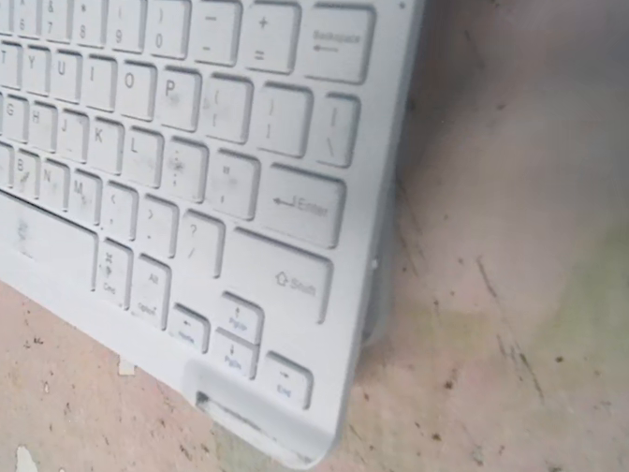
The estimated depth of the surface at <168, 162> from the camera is 17.1 centimetres.
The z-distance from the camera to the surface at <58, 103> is 19.3 centimetres.
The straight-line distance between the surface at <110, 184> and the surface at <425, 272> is 9.2 centimetres.
